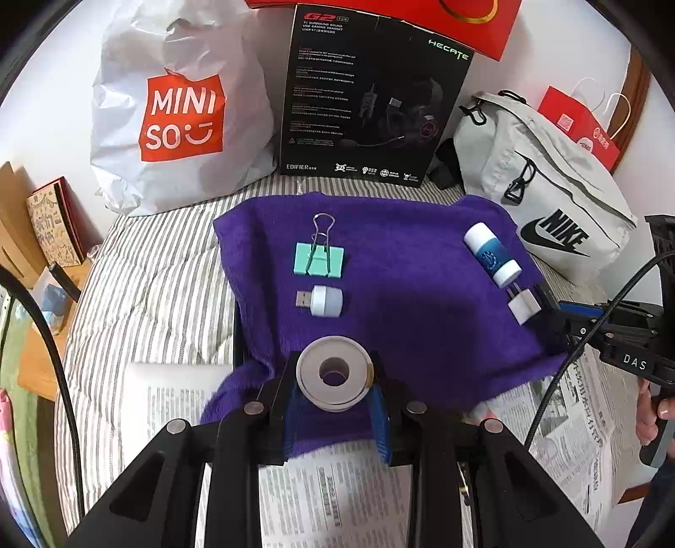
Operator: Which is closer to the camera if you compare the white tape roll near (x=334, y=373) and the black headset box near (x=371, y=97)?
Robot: The white tape roll, by the look of it.
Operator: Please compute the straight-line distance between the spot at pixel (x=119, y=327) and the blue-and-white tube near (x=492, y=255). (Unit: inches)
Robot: The distance is about 15.2 in.
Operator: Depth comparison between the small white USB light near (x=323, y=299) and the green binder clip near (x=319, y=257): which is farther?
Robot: The green binder clip, by depth.
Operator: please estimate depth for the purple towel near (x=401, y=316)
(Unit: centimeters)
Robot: Looks like 21.7 cm.
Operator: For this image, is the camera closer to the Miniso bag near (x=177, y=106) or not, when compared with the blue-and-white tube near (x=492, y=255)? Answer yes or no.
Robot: Yes
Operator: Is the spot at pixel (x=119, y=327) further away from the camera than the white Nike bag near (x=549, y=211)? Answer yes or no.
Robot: No
